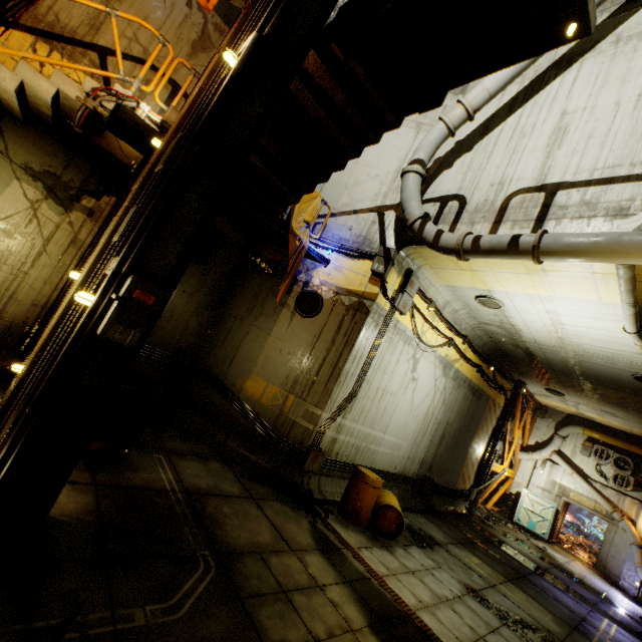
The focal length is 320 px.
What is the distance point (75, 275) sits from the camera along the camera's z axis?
5520mm

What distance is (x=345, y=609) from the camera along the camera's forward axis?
4766mm

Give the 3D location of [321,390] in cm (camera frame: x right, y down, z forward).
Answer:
(1, 186, 858)

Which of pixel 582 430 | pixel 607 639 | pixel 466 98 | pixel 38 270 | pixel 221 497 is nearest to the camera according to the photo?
pixel 221 497

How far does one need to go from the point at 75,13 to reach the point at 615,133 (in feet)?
36.9

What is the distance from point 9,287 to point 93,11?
6.15 m

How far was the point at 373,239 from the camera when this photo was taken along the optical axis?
30.6 ft

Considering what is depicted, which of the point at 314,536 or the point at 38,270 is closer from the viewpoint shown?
the point at 314,536

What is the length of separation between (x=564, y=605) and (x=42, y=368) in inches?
549

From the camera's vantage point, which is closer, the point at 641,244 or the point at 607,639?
the point at 641,244

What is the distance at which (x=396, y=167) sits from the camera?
32.0ft

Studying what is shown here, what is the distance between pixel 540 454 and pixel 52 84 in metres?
24.9

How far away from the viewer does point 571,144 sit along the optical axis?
684cm

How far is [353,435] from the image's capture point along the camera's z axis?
9391 millimetres

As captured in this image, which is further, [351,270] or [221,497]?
[351,270]

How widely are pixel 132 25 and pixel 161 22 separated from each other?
2.21ft

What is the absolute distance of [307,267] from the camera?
31.2 feet

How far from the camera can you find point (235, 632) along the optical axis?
3562 mm

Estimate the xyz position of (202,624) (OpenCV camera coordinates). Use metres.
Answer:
(-1.28, 3.28, 3.47)

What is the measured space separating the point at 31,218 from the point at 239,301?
493 cm

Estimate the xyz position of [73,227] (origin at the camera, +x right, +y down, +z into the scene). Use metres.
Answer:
(-5.62, -2.13, 7.30)

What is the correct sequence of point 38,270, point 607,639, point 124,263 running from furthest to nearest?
point 607,639, point 38,270, point 124,263

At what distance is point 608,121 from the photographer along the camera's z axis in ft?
21.4
